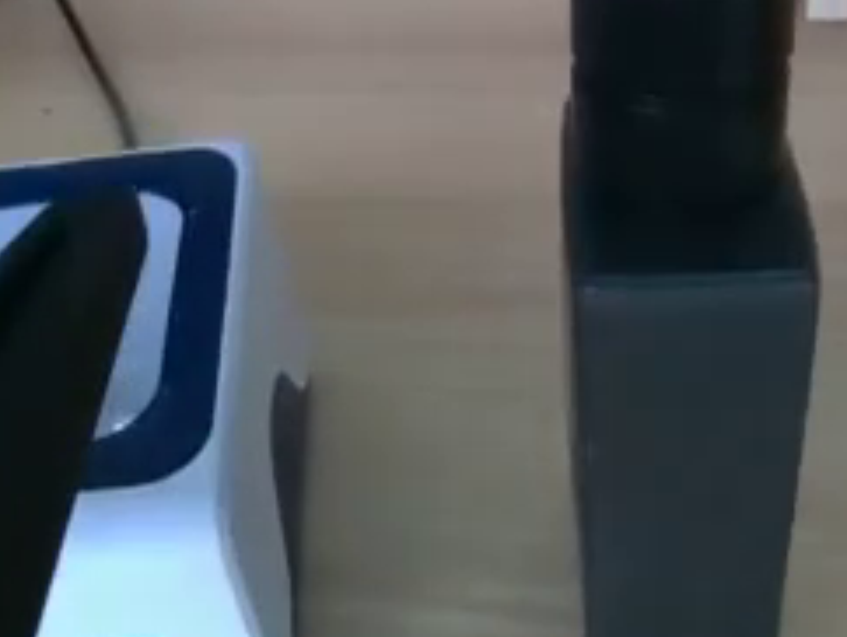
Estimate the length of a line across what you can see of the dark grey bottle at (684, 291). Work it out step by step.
True size ≈ 3.2 cm
Opposite edges: (568, 296), (816, 286)
Apparent size = sqrt((816 - 568)^2 + (296 - 286)^2) = 248 px
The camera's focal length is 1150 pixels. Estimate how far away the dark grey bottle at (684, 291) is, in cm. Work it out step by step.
Distance = focal length * true size / apparent size = 1150 * 3.2 / 248 = 14.8 cm
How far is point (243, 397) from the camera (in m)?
0.208
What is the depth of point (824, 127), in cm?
36.5
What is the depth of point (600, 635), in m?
0.195
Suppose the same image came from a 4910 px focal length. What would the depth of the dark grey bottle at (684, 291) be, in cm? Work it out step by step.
Distance = focal length * true size / apparent size = 4910 * 3.2 / 248 = 63.4 cm
